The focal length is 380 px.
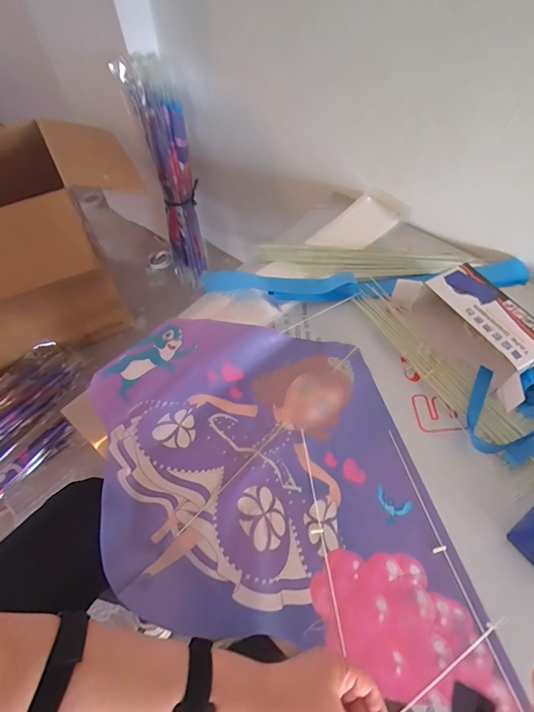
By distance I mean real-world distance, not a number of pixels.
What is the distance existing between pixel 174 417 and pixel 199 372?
0.281 ft

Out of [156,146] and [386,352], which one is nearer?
[386,352]

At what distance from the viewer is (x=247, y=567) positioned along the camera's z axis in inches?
19.70

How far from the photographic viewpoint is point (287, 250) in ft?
2.607

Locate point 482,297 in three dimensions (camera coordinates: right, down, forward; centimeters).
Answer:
(37.1, -10.1, 64.8)

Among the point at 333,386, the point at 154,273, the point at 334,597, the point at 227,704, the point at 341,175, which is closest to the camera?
the point at 227,704

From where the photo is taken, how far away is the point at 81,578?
0.521 m

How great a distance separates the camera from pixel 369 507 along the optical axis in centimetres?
54.1

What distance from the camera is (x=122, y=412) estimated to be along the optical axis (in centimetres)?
60.9

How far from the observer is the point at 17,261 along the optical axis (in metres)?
0.918

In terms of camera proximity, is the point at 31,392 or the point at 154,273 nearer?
the point at 31,392

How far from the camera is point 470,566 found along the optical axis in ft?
1.655

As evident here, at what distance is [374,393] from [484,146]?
0.513 m

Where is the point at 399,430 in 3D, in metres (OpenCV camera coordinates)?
(0.213, 0.119, 0.602)

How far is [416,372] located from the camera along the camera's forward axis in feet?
2.160

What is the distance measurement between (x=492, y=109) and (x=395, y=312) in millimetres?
387

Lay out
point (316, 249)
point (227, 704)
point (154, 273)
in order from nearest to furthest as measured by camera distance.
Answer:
point (227, 704)
point (316, 249)
point (154, 273)

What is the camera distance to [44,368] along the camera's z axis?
113.2 centimetres

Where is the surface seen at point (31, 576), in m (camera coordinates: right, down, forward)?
(-0.313, 0.294, 0.500)

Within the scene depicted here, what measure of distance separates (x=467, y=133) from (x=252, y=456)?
725 mm

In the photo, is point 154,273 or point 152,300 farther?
point 154,273

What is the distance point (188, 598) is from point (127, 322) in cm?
95.4

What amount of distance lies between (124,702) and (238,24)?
3.993ft
